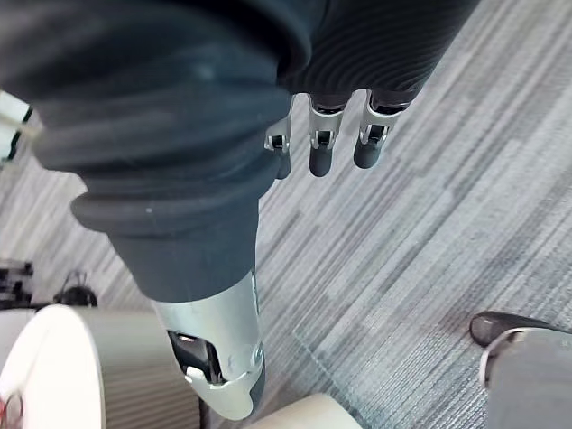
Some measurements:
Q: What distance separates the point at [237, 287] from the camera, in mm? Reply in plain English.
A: In this image, the depth of the point at [237, 287] is roughly 66 mm.
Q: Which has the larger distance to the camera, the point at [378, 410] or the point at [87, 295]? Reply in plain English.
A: Depth comparison of the point at [378, 410] and the point at [87, 295]: the farther is the point at [87, 295].
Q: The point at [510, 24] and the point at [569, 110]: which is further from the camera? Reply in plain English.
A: Of the two, the point at [510, 24] and the point at [569, 110], the farther is the point at [510, 24].
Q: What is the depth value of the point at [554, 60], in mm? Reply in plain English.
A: The camera depth at the point at [554, 60] is 553 mm.
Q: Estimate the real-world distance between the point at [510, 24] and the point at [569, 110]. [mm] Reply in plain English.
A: The straight-line distance between the point at [510, 24] and the point at [569, 110] is 246 mm.
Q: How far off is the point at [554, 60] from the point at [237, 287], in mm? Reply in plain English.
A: In the real scene, the point at [237, 287] and the point at [554, 60] are separated by 799 mm, point to point.
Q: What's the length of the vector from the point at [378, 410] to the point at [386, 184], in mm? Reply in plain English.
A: Straight-line distance, the point at [378, 410] to the point at [386, 184]: 466 mm.
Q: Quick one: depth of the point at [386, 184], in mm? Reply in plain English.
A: Relative to the camera, the point at [386, 184] sits at a depth of 640 mm.
